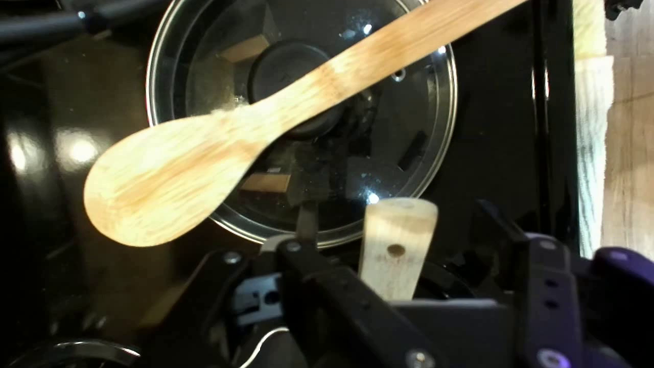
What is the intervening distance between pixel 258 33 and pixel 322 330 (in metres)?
0.237

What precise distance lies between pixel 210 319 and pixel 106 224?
153mm

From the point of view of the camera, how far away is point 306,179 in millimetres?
299

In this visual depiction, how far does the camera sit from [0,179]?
308 millimetres

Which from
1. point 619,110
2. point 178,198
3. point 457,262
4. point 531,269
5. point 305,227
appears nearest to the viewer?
point 531,269

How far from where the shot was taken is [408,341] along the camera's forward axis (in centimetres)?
7.4

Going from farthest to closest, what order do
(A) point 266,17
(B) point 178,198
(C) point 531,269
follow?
1. (A) point 266,17
2. (B) point 178,198
3. (C) point 531,269

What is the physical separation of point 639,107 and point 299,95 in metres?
1.434

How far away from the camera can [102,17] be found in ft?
0.932

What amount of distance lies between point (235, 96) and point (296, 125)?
0.105 meters

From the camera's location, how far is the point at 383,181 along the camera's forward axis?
29.6 centimetres

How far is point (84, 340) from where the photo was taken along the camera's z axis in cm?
32.5

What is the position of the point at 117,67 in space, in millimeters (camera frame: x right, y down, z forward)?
(-166, -92, 294)

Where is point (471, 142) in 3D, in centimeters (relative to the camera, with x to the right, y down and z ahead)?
(11.0, -3.3, 29.0)

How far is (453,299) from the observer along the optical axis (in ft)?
1.000

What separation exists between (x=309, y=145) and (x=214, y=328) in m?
0.215

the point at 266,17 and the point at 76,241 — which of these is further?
the point at 76,241

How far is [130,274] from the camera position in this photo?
0.319m

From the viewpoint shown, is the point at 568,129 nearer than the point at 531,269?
No

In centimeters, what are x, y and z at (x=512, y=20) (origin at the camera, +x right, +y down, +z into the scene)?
(13.4, -12.1, 27.6)

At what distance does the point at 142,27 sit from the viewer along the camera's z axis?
29.0 cm

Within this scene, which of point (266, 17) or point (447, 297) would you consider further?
point (447, 297)

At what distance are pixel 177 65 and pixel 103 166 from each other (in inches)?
3.97
